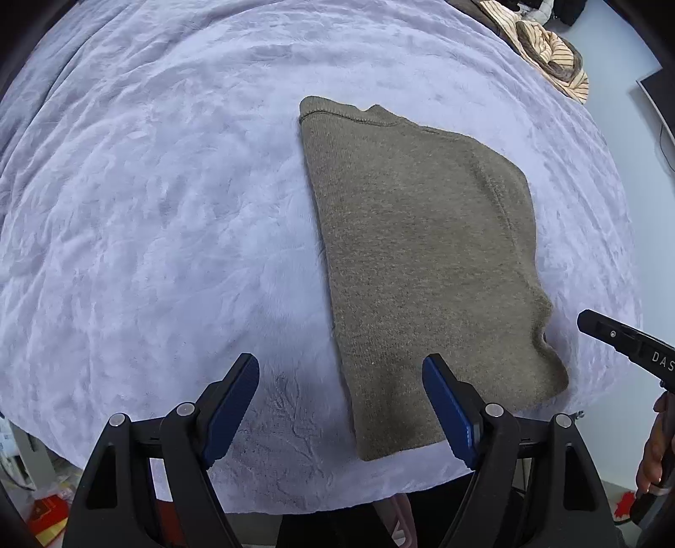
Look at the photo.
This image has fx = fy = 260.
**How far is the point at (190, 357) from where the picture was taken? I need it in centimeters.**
I'd estimate 17.7 cm.

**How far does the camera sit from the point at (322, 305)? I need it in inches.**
The point at (322, 305) sits about 7.8 in away.

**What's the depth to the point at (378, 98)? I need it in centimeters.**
The depth is 24.2 cm.

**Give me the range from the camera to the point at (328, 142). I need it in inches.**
About 8.1 in.

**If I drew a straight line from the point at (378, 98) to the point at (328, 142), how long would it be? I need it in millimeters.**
About 113 mm, straight-line.

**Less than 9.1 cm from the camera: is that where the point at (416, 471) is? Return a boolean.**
false

